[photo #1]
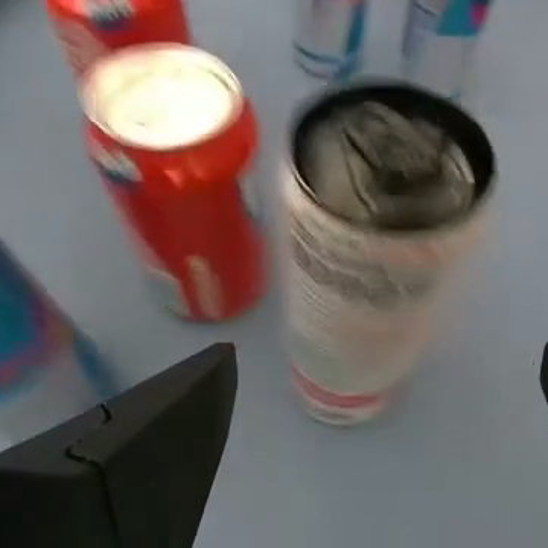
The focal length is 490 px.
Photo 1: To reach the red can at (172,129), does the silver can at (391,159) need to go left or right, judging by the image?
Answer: left
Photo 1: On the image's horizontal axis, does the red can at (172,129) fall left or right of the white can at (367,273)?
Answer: left
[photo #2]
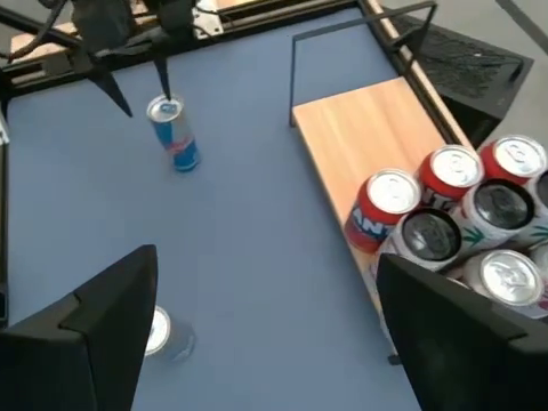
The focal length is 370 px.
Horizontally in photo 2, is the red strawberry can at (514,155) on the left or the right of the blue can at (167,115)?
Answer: right
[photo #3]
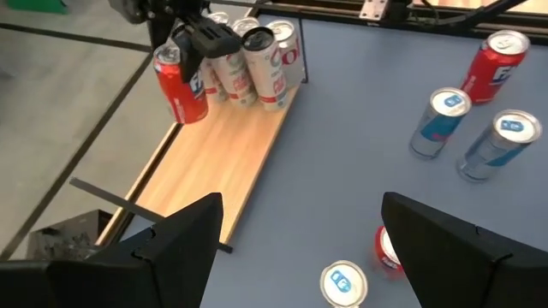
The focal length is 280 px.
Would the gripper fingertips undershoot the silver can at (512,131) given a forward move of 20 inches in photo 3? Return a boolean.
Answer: False
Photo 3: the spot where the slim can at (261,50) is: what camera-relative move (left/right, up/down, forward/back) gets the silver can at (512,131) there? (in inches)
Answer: left 13.2, up 5.2, forward 2.6
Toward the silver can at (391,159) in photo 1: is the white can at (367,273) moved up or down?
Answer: up
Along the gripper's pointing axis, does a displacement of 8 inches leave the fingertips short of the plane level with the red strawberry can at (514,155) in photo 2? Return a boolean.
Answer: True
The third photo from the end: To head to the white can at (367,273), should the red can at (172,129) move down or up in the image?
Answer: down
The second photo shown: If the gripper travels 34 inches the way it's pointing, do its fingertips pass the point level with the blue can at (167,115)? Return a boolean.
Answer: True
